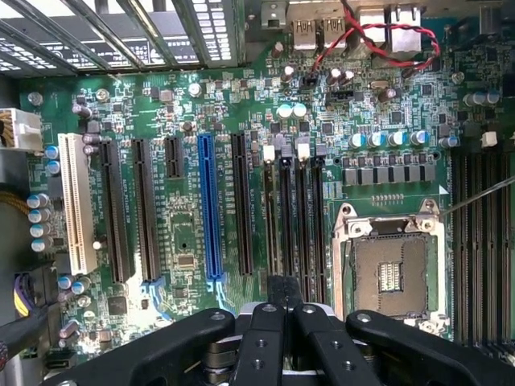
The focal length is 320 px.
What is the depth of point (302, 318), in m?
0.107
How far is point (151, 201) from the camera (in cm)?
20.4
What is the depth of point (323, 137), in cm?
20.7
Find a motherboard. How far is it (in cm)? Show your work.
Position in the image: (203, 182)
Opposite edges: (48, 205), (454, 183)
Span in the image = √((454 − 48)² + (205 − 183)²) = 407 px
Actual span ≈ 26.9 cm
Depth = focal length × actual span ÷ span in the image = 320 × 26.9 ÷ 407 = 21.1 cm
